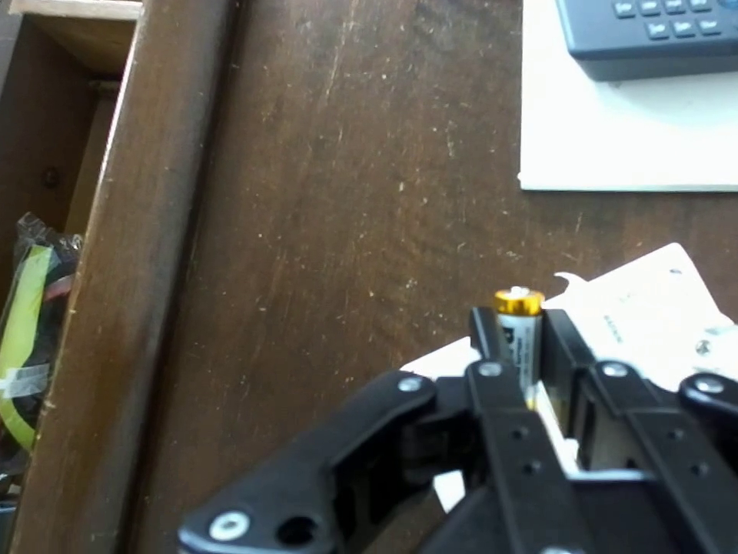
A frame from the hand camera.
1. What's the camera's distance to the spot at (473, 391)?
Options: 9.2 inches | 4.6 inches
4.6 inches
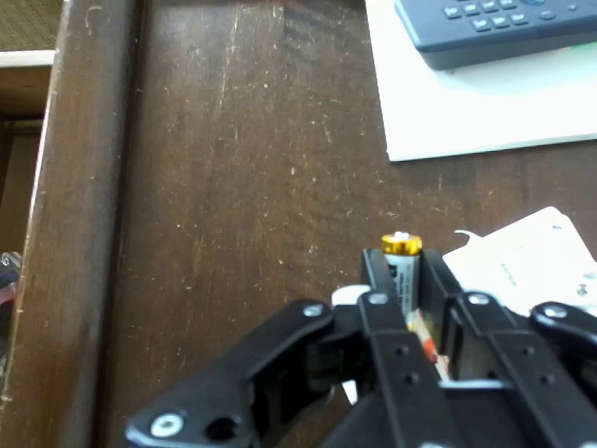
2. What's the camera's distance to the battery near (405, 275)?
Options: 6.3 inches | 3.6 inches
6.3 inches
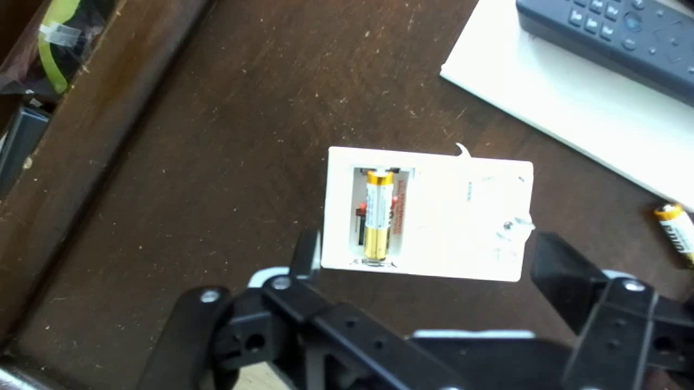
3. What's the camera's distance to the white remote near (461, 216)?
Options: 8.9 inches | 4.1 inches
8.9 inches
